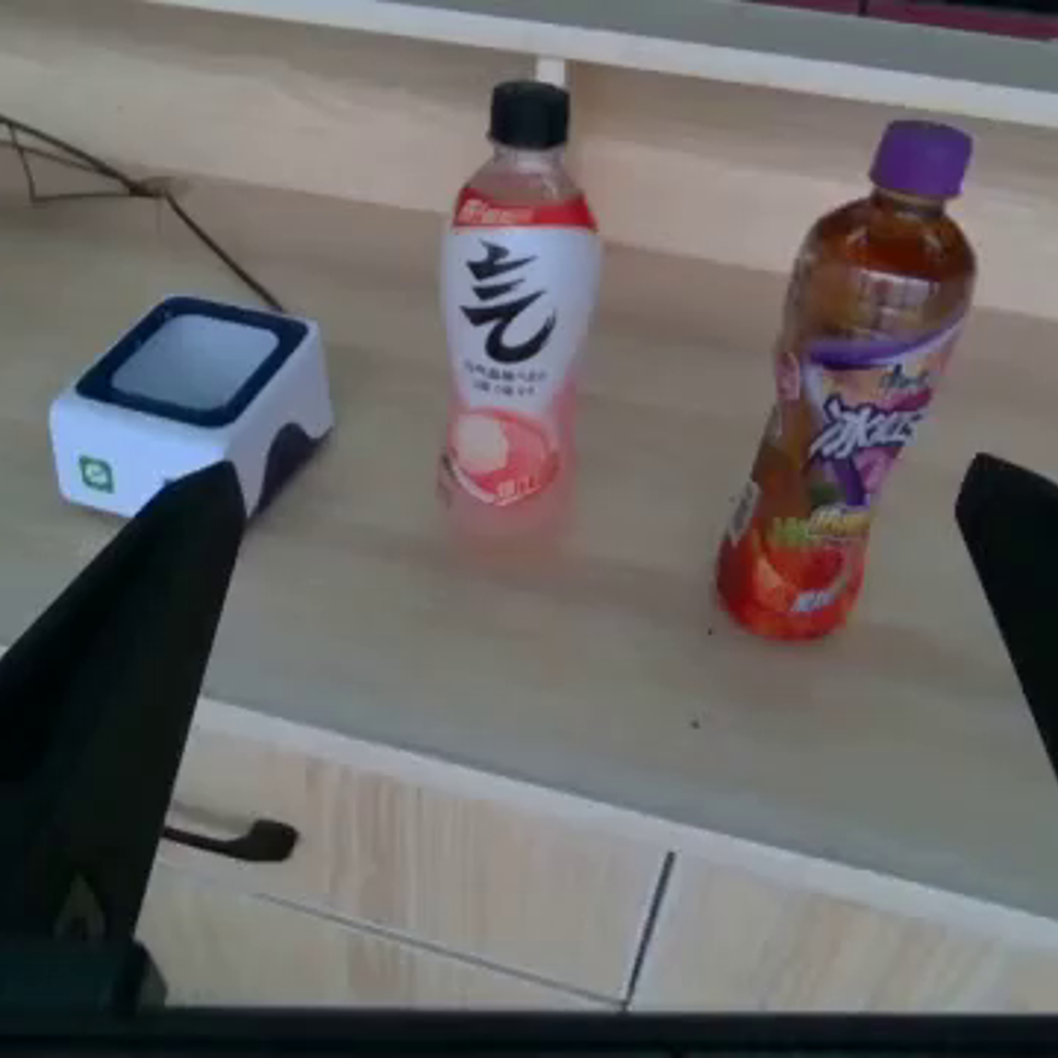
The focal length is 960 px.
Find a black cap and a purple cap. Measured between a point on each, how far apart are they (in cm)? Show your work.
Black cap: at (530, 116), depth: about 34.3 cm
Purple cap: at (924, 160), depth: about 31.3 cm
Difference in the image plane: about 13.2 cm
Depth difference = 34.3 - 31.3 = 3.0 cm
Straight-line distance = sqrt(difference in the image plane^2 + depth difference^2) = sqrt(13.2^2 + 3.0^2) = 13.5 cm
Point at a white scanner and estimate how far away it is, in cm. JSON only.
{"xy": [189, 409], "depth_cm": 43.6}
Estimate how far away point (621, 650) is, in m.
0.422
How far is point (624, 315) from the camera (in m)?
0.636
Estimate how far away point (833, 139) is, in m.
0.634
